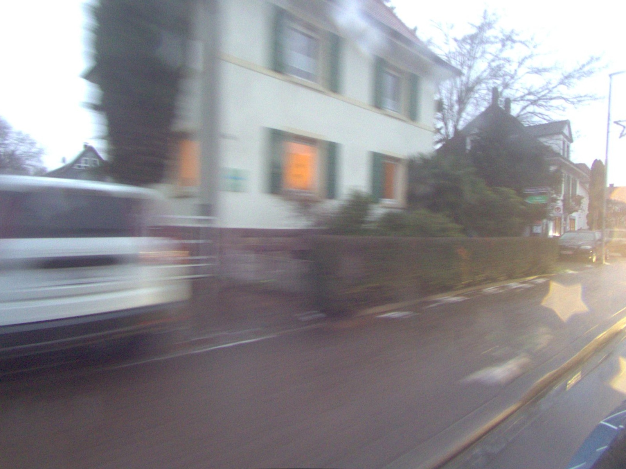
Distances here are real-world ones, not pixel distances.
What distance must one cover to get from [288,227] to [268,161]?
1.69 meters

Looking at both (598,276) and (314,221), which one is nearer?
(314,221)

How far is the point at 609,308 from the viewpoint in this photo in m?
6.99

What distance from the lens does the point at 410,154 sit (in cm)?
1360

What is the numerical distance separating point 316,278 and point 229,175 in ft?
13.1

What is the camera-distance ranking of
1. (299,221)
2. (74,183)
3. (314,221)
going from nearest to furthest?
(74,183) → (314,221) → (299,221)

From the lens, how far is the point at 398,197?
13.6m

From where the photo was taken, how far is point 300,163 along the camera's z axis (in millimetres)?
14241

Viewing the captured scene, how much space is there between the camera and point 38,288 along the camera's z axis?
273 cm

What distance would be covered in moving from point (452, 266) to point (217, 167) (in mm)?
5383

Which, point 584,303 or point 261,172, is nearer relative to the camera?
point 584,303

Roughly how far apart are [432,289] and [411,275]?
842 millimetres

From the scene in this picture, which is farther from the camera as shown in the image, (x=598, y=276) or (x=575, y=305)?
(x=598, y=276)

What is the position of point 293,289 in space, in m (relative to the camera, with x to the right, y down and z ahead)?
(-0.38, 1.02, 7.55)

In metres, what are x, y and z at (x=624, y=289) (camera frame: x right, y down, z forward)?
(7.35, 1.25, 9.43)

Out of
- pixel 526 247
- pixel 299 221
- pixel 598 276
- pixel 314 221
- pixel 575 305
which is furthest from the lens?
pixel 598 276

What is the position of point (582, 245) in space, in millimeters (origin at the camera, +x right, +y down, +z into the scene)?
(12363, 465, 18222)

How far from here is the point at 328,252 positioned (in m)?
5.52

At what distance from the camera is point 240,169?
8.88 m

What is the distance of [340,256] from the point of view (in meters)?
5.40

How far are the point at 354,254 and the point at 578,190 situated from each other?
36508mm

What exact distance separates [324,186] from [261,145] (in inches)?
88.9

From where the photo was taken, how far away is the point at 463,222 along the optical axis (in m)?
13.3
